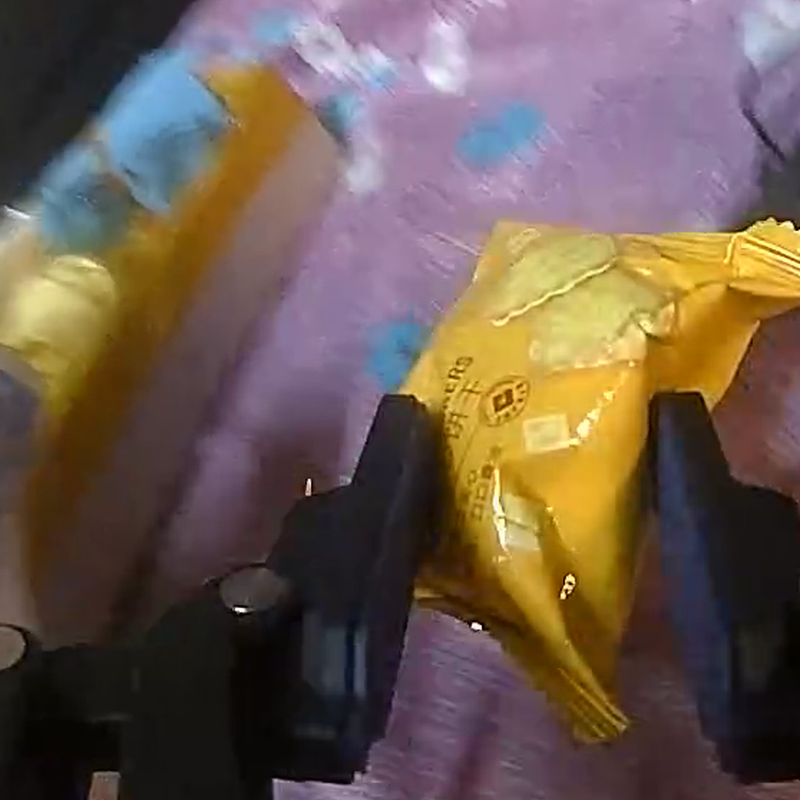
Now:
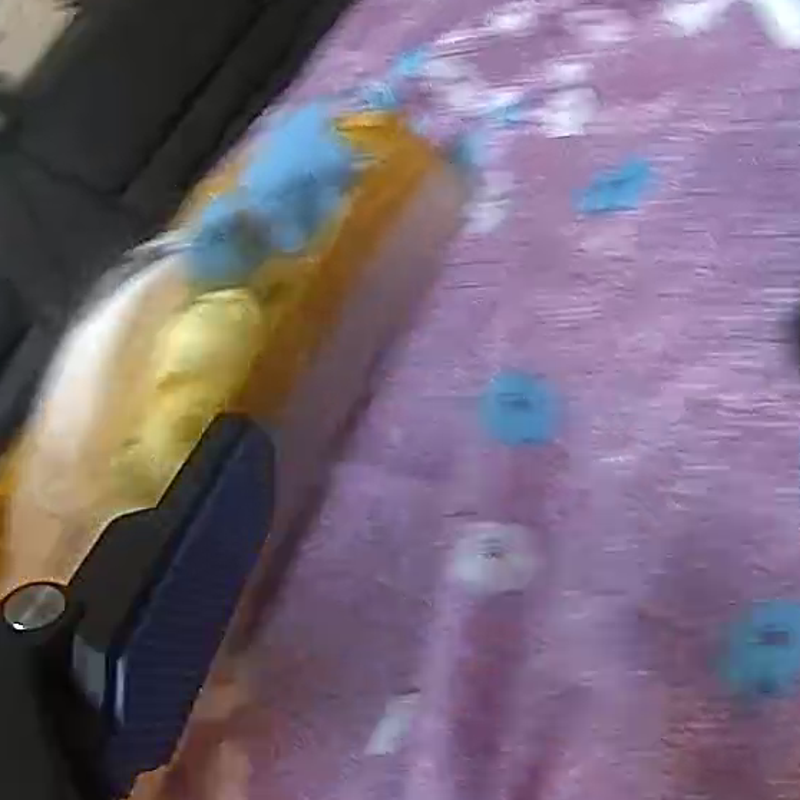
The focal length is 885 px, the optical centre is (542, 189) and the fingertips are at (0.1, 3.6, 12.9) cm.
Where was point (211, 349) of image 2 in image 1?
[67, 319]
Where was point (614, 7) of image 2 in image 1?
out of view
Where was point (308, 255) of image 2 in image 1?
[172, 222]
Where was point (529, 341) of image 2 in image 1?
[415, 296]
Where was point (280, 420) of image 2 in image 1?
[145, 395]
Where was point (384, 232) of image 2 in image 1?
[253, 197]
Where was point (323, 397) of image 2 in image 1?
[191, 368]
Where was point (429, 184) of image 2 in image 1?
[299, 146]
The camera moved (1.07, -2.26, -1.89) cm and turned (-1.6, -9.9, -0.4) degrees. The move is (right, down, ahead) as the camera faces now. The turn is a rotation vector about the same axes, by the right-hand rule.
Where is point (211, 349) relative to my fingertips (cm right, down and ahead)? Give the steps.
In image 1: (67, 319)
Lens distortion: large, but it mostly cancels out here
Corrected for the turn = (67, 319) rotated by (1.6, 9.9, 0.4) degrees = (249, 283)
Shift in y = 283 - 349 = -66 px
Pixels from centre = 283 - 189 = 94 px
Depth = (focal length · move down - pixels from centre · move ahead) / shift = (885 · (-2.26) - 94 · (-1.89)) / (-66) = (-2000.1 - (-177.66)) / (-66) = -1822.44 / (-66) = 27.6 cm
Right of the camera ≈ -11.0 cm
Down from the camera ≈ 5.3 cm
From the fingertips = (right, down, depth) - fingertips = (-11.0, 5.3, 27.6) - (0.1, 3.6, 12.9) = (-11.1, 1.7, 14.7) cm
If I closed now, would that point be between the fingertips? no
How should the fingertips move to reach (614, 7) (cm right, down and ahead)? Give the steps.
In image 1: out of view, so can't triangulate
Estimated depth ≈ 33.4 cm
Right of the camera ≈ 2.8 cm
Down from the camera ≈ -7.0 cm
From the fingertips = (right, down, depth) - fingertips = (2.8, -7.0, 33.4) - (0.1, 3.6, 12.9) = (2.7, -10.6, 20.5) cm
If I closed now, would that point be between the fingertips? no
